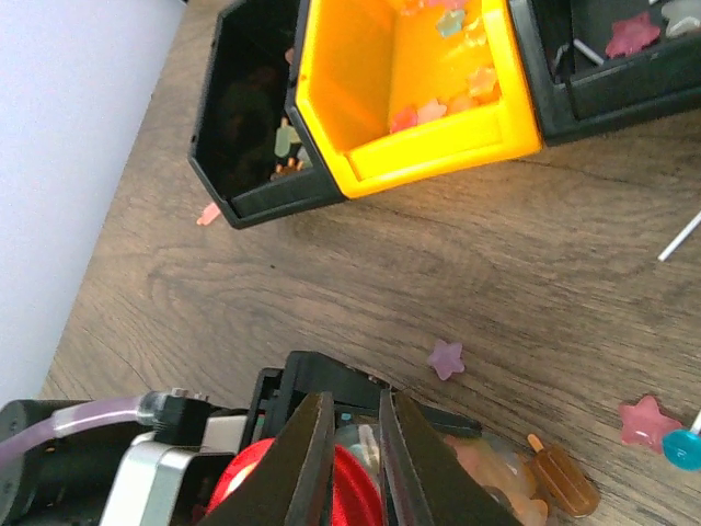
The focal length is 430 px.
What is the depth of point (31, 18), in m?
0.58
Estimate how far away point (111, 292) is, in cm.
54.9
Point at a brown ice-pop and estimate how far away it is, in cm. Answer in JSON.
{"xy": [555, 468], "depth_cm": 18.4}
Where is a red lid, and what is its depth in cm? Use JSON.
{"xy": [356, 498], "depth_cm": 10.5}
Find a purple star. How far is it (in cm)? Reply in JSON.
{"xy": [444, 358], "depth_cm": 23.1}
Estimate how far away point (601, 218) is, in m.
0.20
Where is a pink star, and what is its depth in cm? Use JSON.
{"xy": [646, 426], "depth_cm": 17.0}
